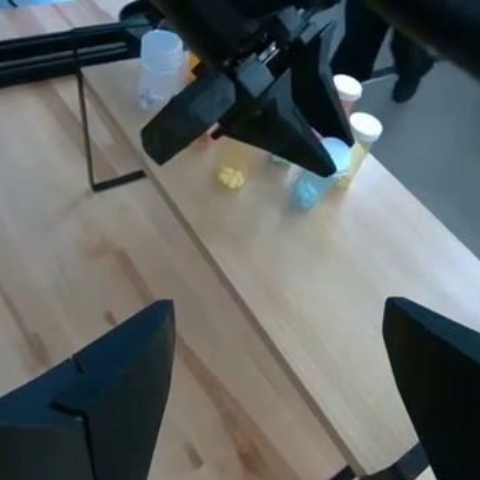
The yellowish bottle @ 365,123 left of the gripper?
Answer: no
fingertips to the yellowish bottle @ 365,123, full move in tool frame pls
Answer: 0.077 m to the right, then 0.022 m up, then 0.252 m forward
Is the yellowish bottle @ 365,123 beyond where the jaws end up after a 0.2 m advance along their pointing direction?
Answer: yes
